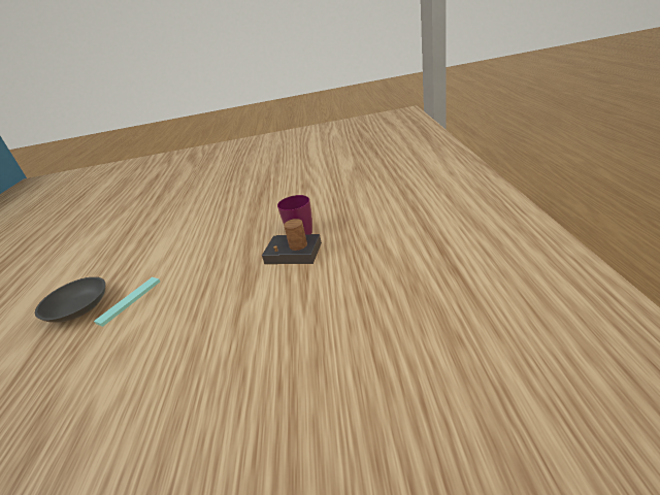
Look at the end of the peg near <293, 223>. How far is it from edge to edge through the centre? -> roughly 0.024 m
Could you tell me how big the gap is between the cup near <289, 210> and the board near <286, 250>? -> roughly 0.007 m
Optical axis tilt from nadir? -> roughly 58 degrees
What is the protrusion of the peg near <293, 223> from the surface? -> roughly 0.033 m
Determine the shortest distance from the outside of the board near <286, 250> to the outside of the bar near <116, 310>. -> roughly 0.143 m
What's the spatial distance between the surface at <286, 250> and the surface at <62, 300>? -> roughly 0.302 m
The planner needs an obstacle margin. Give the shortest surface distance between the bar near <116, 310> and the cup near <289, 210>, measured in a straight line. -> roughly 0.183 m
